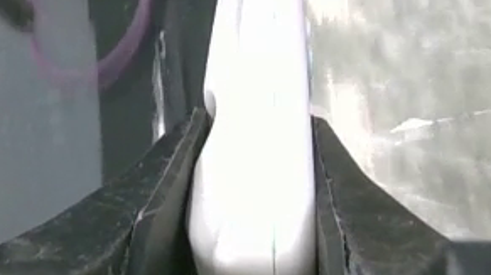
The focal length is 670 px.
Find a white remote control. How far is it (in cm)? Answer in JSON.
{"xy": [253, 186], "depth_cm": 10.4}
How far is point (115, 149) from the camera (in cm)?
50.3
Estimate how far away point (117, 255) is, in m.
0.07
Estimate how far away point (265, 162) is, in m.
0.11
